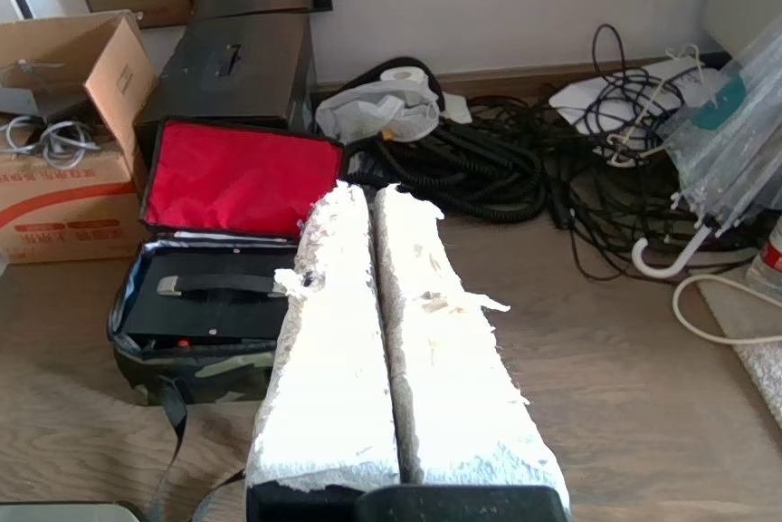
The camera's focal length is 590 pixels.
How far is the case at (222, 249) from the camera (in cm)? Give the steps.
Physical span ≈ 41.4 cm
Edge pixels: (184, 397), (255, 128)
Span in pixels = √((255 - 184)² + (397 - 128)²) = 278 px
Depth = focal length × physical span / span in pixels = 590 × 41.4 / 278 = 87.9 cm
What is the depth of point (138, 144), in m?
0.963
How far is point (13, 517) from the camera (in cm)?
50.1
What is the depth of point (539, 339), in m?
0.865
